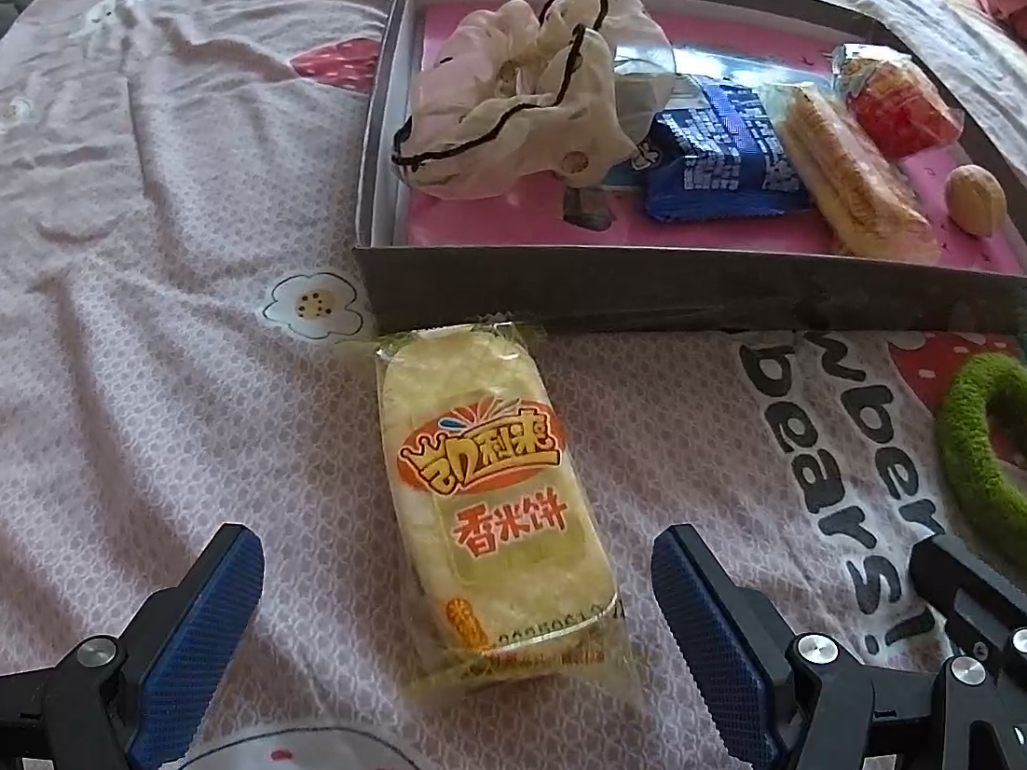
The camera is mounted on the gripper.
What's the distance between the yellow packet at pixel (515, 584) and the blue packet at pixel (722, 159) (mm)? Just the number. 153
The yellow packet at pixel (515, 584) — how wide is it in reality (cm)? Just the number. 3.9
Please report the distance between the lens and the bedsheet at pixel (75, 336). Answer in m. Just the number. 0.162
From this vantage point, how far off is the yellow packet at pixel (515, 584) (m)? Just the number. 0.106
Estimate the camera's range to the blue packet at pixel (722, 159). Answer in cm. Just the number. 17.2
